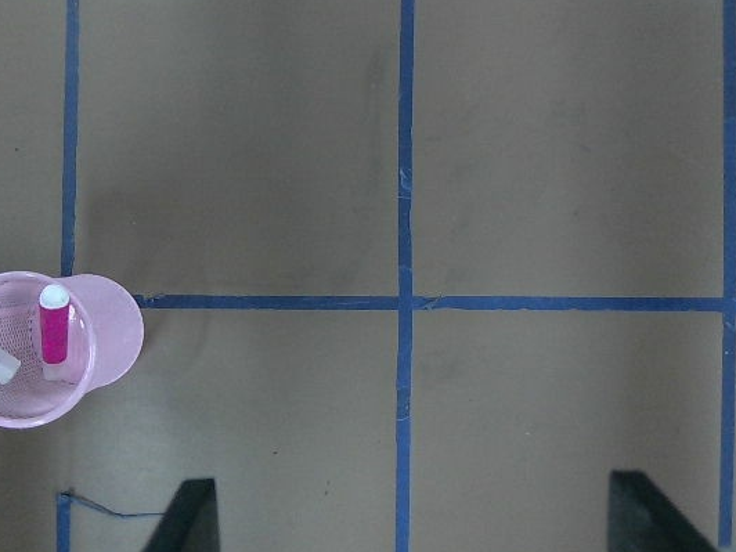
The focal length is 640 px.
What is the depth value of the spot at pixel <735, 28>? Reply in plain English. It's about 46.6 centimeters away.
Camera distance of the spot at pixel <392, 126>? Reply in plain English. That's 46.5 centimeters.
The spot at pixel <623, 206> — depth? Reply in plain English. I'd estimate 46.9 centimeters.
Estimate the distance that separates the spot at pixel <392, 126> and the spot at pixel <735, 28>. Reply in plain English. They're about 26.5 centimeters apart.
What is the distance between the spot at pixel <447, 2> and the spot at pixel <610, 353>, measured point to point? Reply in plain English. About 28.5 centimeters, straight-line.
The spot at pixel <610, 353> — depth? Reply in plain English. Its depth is about 47.2 centimeters.
